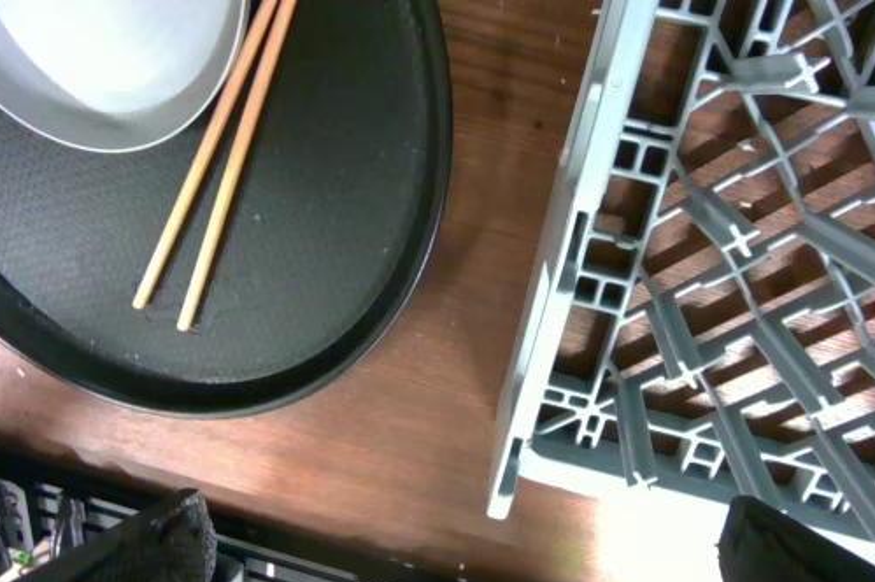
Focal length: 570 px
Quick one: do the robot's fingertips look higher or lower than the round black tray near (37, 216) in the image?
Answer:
lower
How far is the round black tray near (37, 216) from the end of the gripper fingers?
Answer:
380 millimeters
